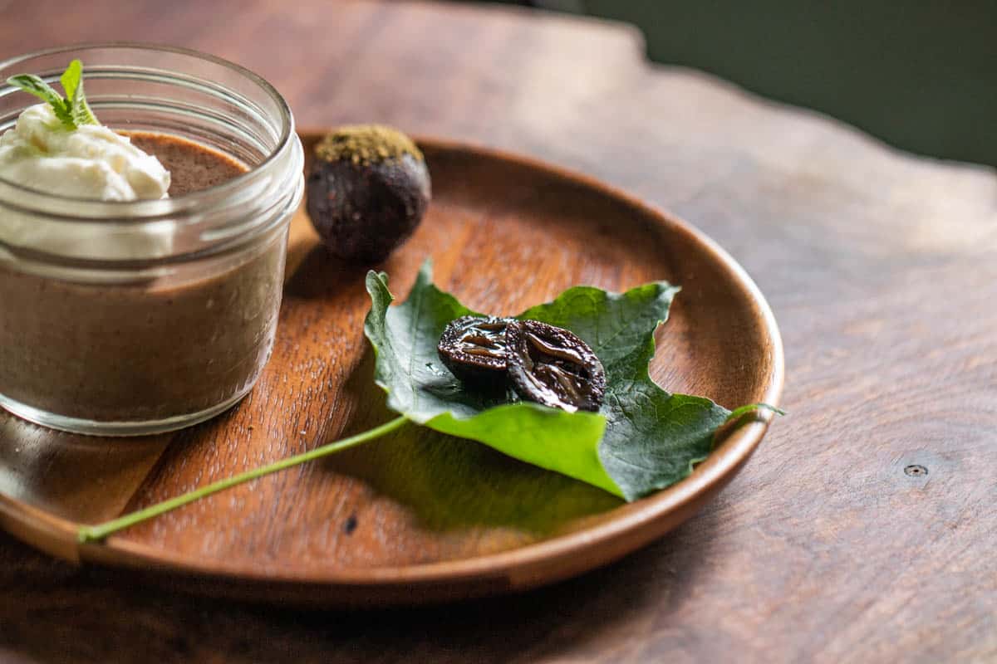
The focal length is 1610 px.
Give me the width of the chocolate truffle, please.
a. 0.03 m b. 0.06 m

a

Let me know the depth of the chocolate truffle.
a. 1.95 m b. 0.90 m c. 0.42 m d. 4.22 m

c

Actual length of the leaf stem, please.
a. 0.05 m b. 0.10 m c. 0.07 m d. 0.03 m

c

